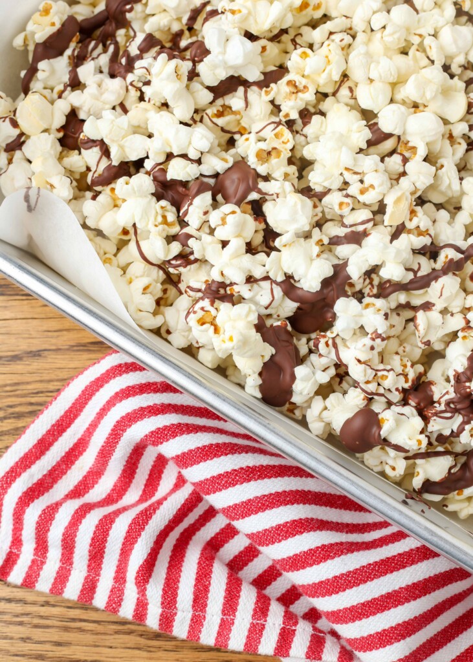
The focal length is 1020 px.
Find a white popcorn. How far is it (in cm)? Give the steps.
Pixel: (437, 92)
Endpoints: (409, 78), (466, 108)
Span in the image = √((466 - 409)² + (108 - 78)²) = 64 px
Real span ≈ 3.0 cm
Distance from the camera = focal length · real span / span in the image = 1020 · 3.0 / 64 = 47.8 cm
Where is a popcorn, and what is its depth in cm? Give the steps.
Pixel: (168, 85)
Endpoints: (150, 58), (189, 117)
Span in the image = √((189 - 150)² + (117 - 58)²) = 71 px
Real span ≈ 3.3 cm
Distance from the camera = focal length · real span / span in the image = 1020 · 3.3 / 71 = 47.4 cm
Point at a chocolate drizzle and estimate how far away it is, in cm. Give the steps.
Pixel: (278, 363)
Endpoints: (277, 324), (279, 406)
Span in the image = √((279 - 277)² + (406 - 324)²) = 82 px
Real span ≈ 3.7 cm
Distance from the camera = focal length · real span / span in the image = 1020 · 3.7 / 82 = 46.0 cm
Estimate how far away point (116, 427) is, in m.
0.511
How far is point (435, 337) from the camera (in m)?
0.463
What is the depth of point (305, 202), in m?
0.458
